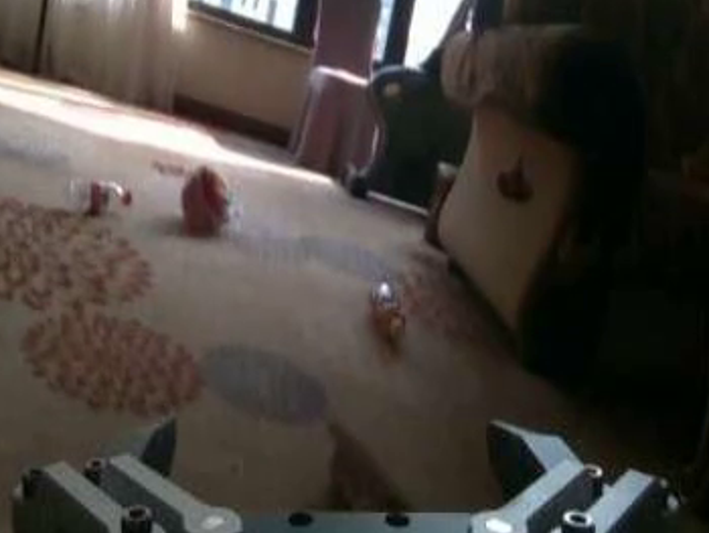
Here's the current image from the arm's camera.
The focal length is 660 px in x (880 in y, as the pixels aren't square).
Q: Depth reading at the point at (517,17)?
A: approximately 2.17 m
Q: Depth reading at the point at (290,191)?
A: approximately 2.86 m
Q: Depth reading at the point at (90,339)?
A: approximately 1.10 m
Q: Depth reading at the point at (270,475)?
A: approximately 0.94 m
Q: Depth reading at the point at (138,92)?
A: approximately 3.83 m
